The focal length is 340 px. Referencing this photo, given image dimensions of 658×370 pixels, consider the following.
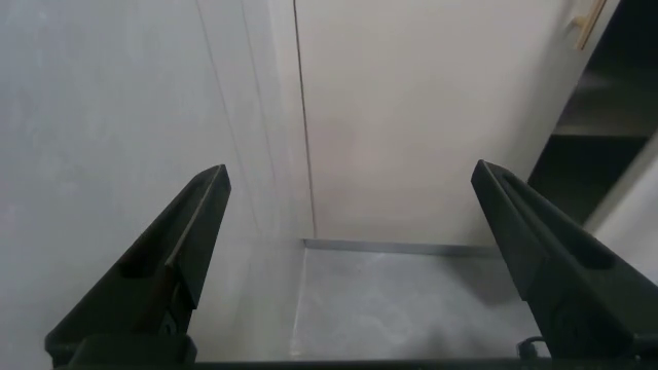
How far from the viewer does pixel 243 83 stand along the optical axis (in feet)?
1.10

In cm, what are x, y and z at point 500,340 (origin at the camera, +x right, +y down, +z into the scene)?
(34.6, 31.0, 67.0)

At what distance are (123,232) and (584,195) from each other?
750 mm

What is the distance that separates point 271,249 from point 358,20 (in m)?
0.33

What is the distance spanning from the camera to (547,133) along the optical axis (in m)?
0.53

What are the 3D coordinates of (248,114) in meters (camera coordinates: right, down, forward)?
(-0.085, -0.077, 0.354)

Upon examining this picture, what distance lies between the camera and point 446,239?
2.380 ft

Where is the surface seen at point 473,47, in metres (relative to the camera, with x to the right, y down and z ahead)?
(0.188, -0.182, 0.433)

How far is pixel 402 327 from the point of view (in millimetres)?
693

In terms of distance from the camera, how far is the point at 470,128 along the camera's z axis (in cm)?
52.5

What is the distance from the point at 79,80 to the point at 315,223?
1.933 feet

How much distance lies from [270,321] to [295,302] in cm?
20.7

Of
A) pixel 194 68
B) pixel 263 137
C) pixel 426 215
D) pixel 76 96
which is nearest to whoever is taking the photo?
pixel 76 96

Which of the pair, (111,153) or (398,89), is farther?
(398,89)

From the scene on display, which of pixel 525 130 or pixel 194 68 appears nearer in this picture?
pixel 194 68

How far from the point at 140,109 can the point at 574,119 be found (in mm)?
589

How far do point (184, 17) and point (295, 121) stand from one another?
12.53 inches

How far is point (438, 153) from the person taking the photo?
0.56m

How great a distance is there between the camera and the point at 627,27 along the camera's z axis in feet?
1.37

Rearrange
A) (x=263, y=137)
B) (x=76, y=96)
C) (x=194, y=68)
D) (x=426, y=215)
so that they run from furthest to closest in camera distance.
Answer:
1. (x=426, y=215)
2. (x=263, y=137)
3. (x=194, y=68)
4. (x=76, y=96)

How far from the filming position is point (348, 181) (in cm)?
61.8

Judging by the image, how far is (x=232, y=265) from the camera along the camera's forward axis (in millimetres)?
334

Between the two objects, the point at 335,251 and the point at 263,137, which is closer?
the point at 263,137
